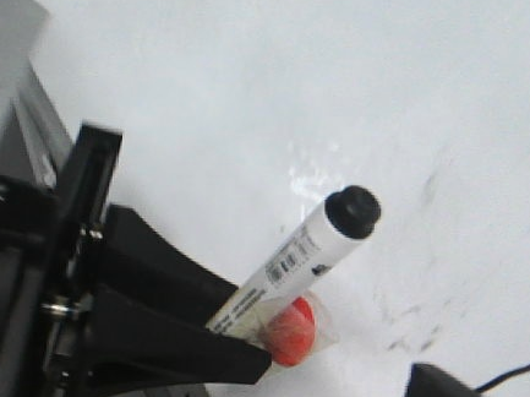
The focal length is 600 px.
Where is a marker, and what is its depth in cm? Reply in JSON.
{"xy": [344, 219], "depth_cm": 15.9}
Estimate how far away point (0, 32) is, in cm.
14.7
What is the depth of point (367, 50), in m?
0.29
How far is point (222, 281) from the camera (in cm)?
22.4
